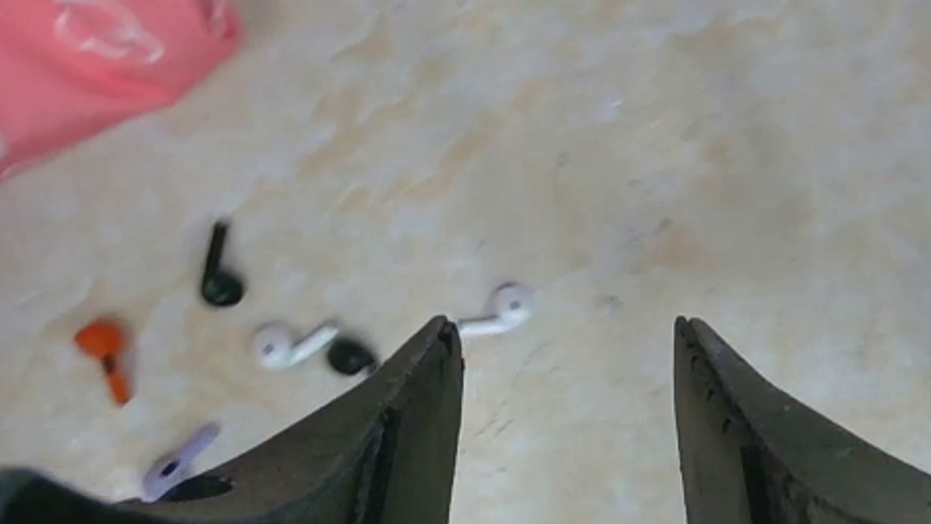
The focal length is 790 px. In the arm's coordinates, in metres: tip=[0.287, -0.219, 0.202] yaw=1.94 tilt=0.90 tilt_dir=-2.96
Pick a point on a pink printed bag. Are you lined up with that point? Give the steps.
Pink printed bag: at (65, 9)
Spot straight below the gripper: (476, 286)
Offset right in the picture: about -0.135 m
Offset up in the picture: about 0.093 m
Picture right, in the arm's axes = (cos(yaw), sin(yaw)) = (cos(1.94), sin(1.94)) = (-0.361, 0.933)
Picture up, in the arm's axes = (-sin(yaw), cos(yaw)) = (-0.933, -0.361)
Move = offset right * picture right + offset up * picture up = -0.135 * (-0.361, 0.933) + 0.093 * (-0.933, -0.361) = (-0.038, -0.160) m
Target = tip + move = (0.287, -0.219) + (-0.038, -0.160) = (0.249, -0.379) m
Length of the move = sqrt((-0.038)^2 + (-0.160)^2) = 0.164 m
Lined up (within 0.02 m)? 0.164 >= 0.02, so no
